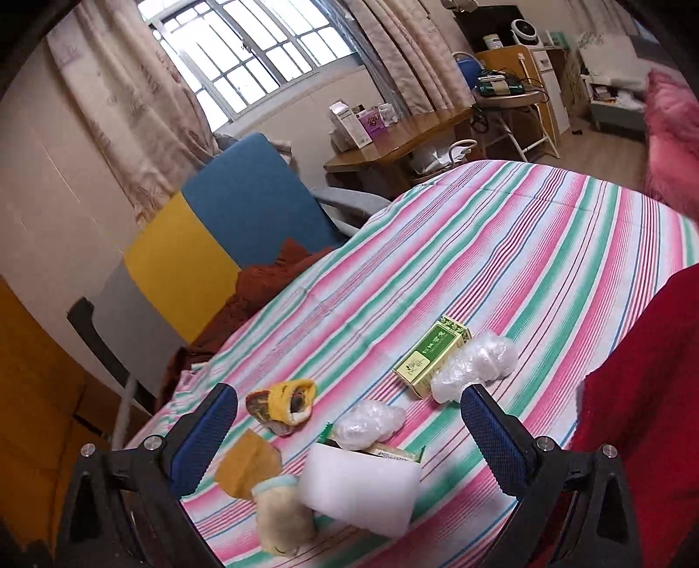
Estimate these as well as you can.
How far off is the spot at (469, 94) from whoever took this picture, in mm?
Its depth is about 967 mm.

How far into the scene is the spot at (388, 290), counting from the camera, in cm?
The depth is 35.4 cm.

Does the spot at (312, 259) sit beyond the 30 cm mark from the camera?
Yes

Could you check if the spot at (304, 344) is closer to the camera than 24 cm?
No

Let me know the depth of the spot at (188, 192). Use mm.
The camera is 809 mm from the spot at (188, 192).

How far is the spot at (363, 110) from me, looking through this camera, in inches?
40.2 in from the camera.

